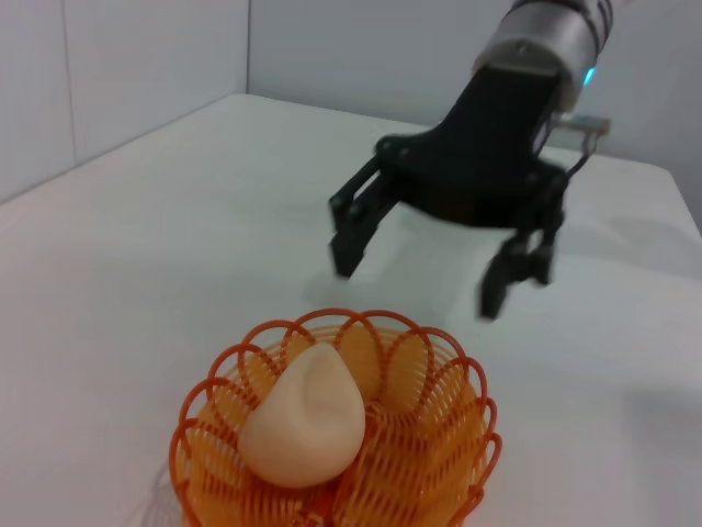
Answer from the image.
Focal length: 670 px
Give the range difference of the surface at x=217, y=92 relative to the surface at x=48, y=160. About 27.2 cm
what depth is the surface at x=421, y=21 at About 85.3 cm
The surface at x=231, y=53 and the surface at x=650, y=282: which one is nearer to the camera? The surface at x=650, y=282
Give the 3D distance separating the surface at x=231, y=53 and the surface at x=281, y=68. About 7.7 cm
camera to the surface at x=281, y=68 distance pls About 92.5 cm
How far into the scene is the surface at x=26, y=367, counting from the camera? About 38.0 cm
How far apart, point to point, are the surface at x=650, y=282 and the surface at x=421, y=21? About 46.2 cm
